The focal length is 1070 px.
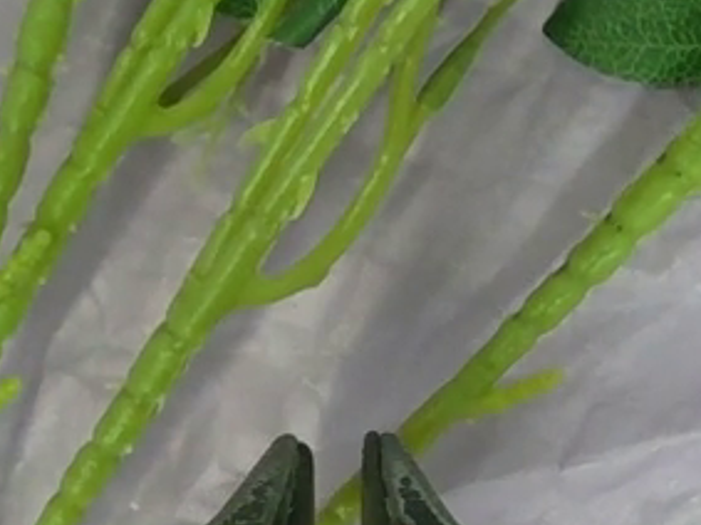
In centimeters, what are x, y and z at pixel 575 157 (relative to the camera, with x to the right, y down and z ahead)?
(3.4, -1.6, 16.2)

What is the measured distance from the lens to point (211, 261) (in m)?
0.141

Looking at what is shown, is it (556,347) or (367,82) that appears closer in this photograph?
(367,82)

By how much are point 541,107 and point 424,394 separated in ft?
0.155

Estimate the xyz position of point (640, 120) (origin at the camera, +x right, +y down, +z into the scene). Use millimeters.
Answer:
(44, -21, 161)

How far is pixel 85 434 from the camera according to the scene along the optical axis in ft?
0.565

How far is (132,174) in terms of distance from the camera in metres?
0.171

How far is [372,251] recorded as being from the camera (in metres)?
0.166

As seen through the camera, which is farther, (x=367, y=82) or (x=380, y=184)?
(x=380, y=184)

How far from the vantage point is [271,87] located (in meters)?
0.165

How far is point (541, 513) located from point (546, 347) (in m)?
0.026

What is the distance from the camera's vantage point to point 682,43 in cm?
15.2

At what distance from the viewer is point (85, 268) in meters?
0.172

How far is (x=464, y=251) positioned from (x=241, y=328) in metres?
0.037

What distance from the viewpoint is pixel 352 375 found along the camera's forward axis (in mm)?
167

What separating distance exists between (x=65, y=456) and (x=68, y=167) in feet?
0.168

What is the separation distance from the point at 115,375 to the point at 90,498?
2.0cm

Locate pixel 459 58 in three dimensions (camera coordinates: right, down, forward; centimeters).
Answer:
(1.6, -3.0, 16.2)

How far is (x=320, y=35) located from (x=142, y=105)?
0.031m

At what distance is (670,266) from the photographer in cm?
16.1
